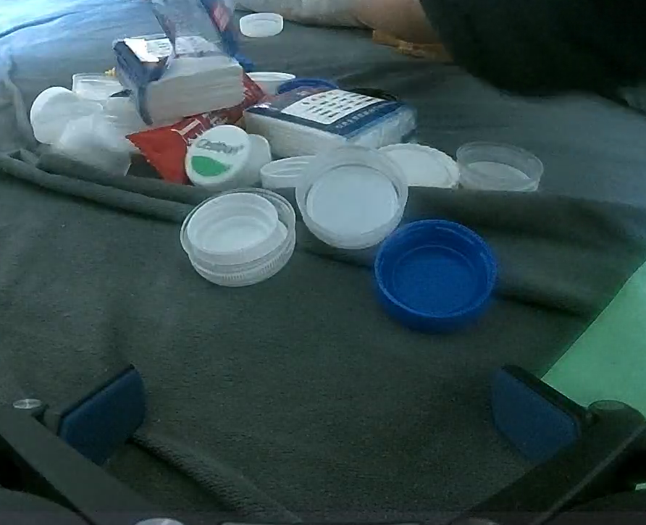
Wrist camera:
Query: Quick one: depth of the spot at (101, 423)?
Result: 4.3 inches
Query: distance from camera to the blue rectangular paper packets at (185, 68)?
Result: 9.3 inches
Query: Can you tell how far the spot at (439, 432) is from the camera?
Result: 5.4 inches
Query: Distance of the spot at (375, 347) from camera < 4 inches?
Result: no
